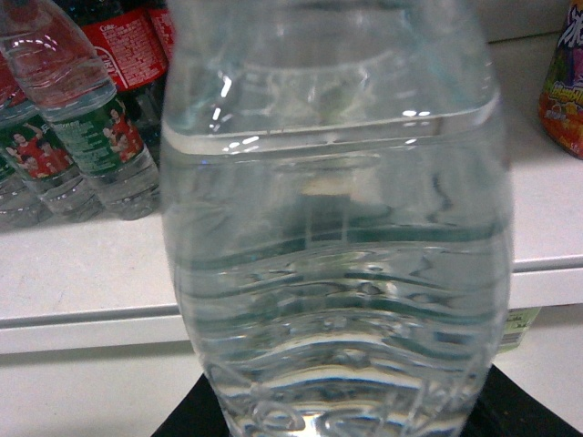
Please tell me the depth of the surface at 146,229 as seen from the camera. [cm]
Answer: 35.8 centimetres
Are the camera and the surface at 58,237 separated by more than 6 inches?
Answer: yep
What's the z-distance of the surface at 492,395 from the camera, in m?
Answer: 0.071 metres
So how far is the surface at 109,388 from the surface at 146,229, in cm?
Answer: 31.2 centimetres
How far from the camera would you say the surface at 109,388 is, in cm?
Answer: 52.6 centimetres
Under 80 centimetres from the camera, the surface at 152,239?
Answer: yep
